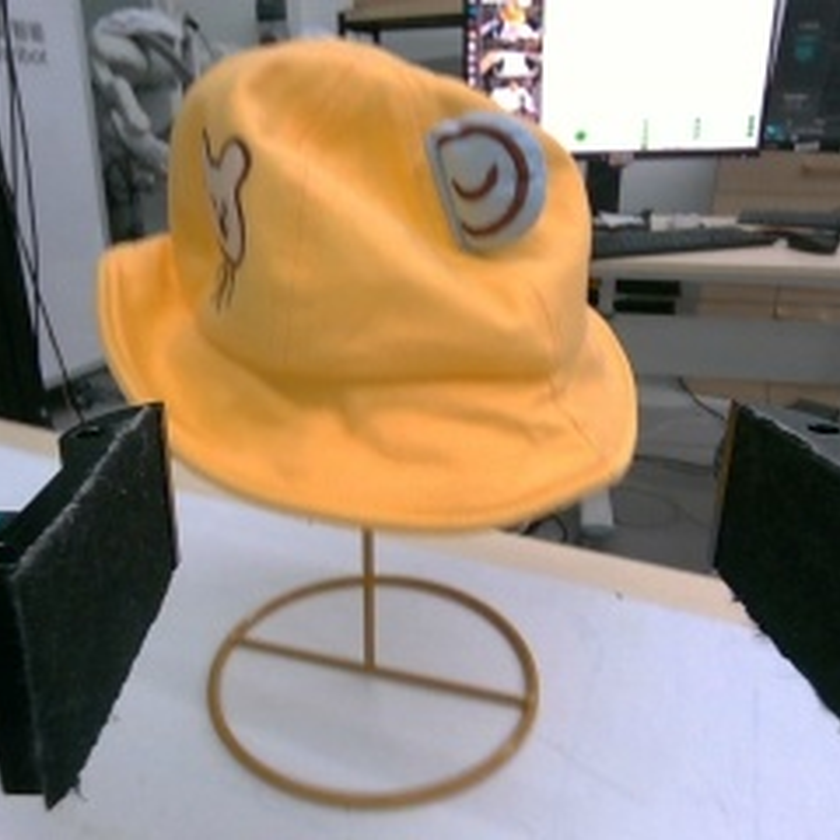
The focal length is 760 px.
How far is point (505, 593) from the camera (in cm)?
43.3
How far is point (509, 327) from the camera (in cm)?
22.5
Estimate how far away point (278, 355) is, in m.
0.223
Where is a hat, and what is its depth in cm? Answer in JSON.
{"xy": [365, 292], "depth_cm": 21.8}
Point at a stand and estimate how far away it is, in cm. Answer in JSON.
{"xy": [372, 691], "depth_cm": 36.3}
